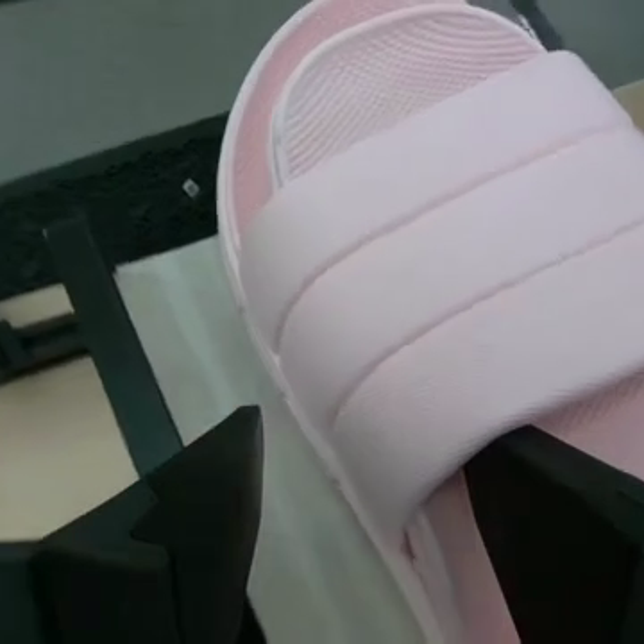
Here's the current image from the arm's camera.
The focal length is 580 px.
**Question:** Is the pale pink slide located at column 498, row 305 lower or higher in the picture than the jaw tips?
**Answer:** In the picture, the pale pink slide located at column 498, row 305 appears higher than the jaw tips.

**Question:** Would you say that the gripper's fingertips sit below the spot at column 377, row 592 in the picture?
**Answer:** No.

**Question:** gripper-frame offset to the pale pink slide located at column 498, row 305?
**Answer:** 2.8 cm right, 2.1 cm up and 1.3 cm forward to get there.

